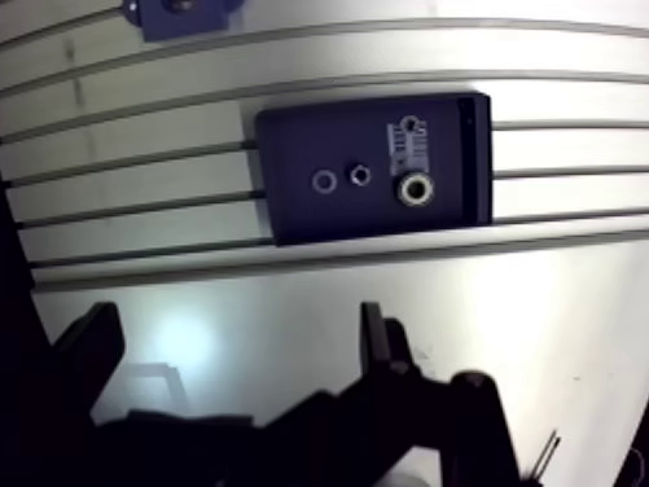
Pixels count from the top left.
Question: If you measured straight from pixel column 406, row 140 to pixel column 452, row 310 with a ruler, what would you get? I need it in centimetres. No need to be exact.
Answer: Around 19 cm

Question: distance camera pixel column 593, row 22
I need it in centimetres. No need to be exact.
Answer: Around 40 cm

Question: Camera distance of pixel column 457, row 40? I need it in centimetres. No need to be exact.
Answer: Around 42 cm

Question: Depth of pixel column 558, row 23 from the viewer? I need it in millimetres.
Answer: Around 409 mm

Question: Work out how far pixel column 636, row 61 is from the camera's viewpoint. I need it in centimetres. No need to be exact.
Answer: Around 42 cm

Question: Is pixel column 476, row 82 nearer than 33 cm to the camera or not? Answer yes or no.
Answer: No

